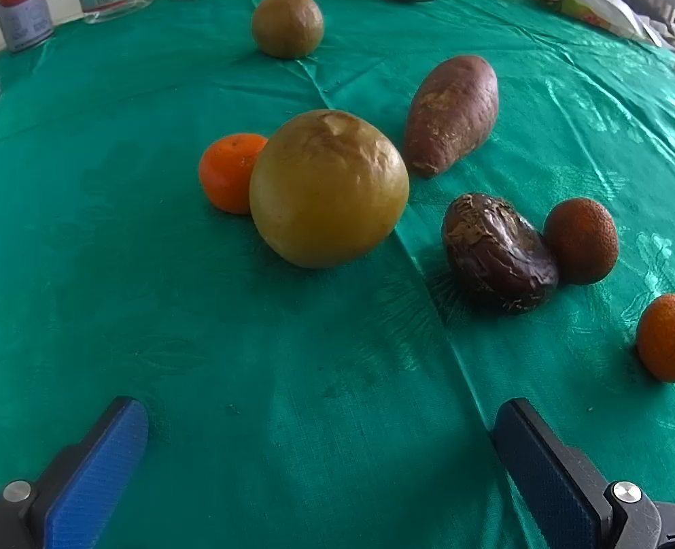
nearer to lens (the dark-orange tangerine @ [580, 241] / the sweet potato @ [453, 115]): The dark-orange tangerine
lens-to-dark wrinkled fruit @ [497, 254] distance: 120 mm
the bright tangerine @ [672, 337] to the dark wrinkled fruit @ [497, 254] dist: 73 mm
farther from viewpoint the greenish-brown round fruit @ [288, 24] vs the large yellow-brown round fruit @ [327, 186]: The greenish-brown round fruit
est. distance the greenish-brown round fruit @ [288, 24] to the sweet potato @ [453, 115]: 140 mm
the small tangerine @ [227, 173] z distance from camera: 148 mm
